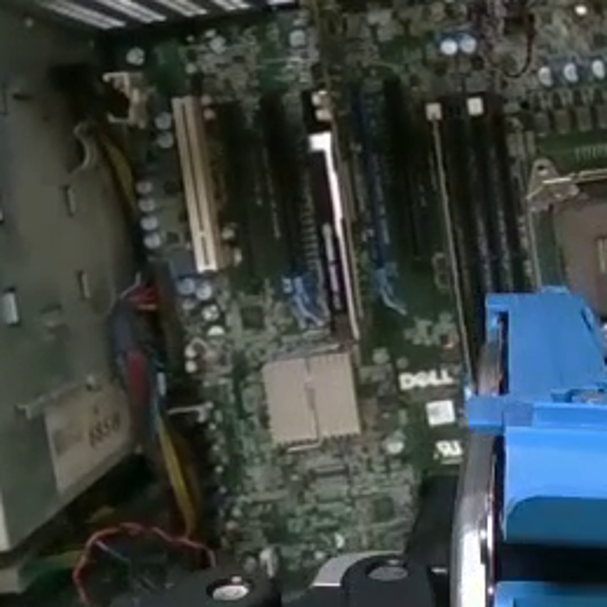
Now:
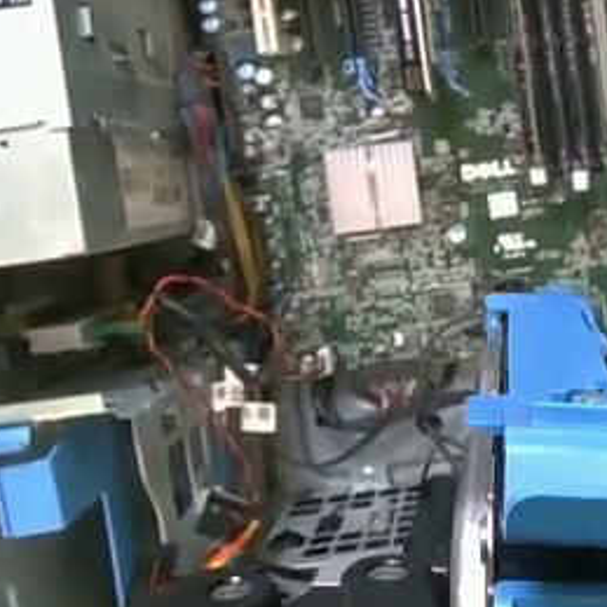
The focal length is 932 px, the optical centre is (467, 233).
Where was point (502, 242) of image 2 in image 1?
[440, 449]
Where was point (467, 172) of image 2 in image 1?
[406, 380]
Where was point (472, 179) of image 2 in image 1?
[410, 387]
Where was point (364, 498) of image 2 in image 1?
out of view
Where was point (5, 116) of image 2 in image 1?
out of view
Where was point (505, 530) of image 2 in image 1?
on the gripper
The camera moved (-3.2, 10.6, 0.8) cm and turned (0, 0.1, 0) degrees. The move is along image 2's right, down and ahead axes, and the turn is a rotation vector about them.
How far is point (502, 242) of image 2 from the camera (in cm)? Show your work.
Same point in image 1: (440, 449)
Lens distortion: small
With the camera's turn undone = (440, 449) rotated by (0, -0.1, 0) degrees = (438, 449)
Disparity in y = 449 − 242 = 207 px
Pixels from centre = 449 − 233 = 216 px
Depth = (focal length × move down − pixels from centre × move ahead) / disparity = (932 × 10.6 − 216 × 0.8) / 207 = (9879.2 − 172.8) / 207 = 9706.4 / 207 = 46.9 cm
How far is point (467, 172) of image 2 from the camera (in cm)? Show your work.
Same point in image 1: (406, 380)
Lens distortion: small
With the camera's turn undone = (406, 380) rotated by (0, -0.1, 0) degrees = (404, 380)
Disparity in y = 380 − 172 = 208 px
Pixels from centre = 380 − 233 = 147 px
Depth = (focal length × move down − pixels from centre × move ahead) / disparity = (932 × 10.6 − 147 × 0.8) / 208 = (9879.2 − 117.6) / 208 = 9761.6 / 208 = 46.9 cm
